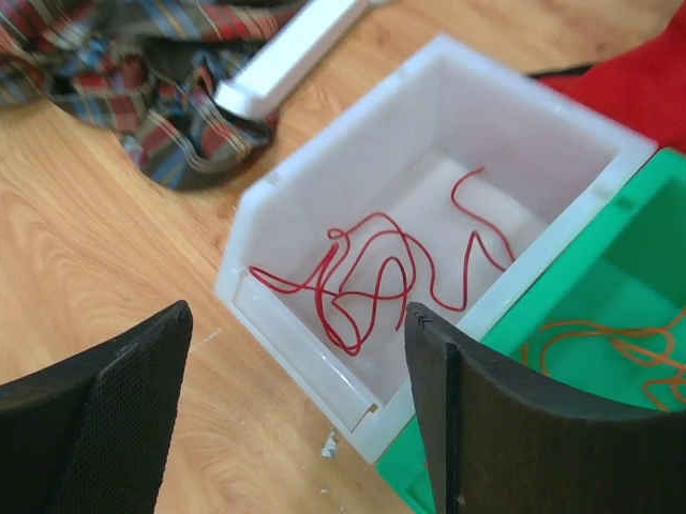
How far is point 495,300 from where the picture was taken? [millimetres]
180 millimetres.
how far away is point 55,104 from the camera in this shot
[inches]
It's 14.7 inches away.
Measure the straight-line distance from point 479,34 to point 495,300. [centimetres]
I get 26.1 centimetres.
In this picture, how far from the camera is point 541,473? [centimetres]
Its depth is about 6.2 centimetres.
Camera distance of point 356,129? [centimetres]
23.0 centimetres, roughly.
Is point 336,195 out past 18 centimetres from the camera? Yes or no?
Yes
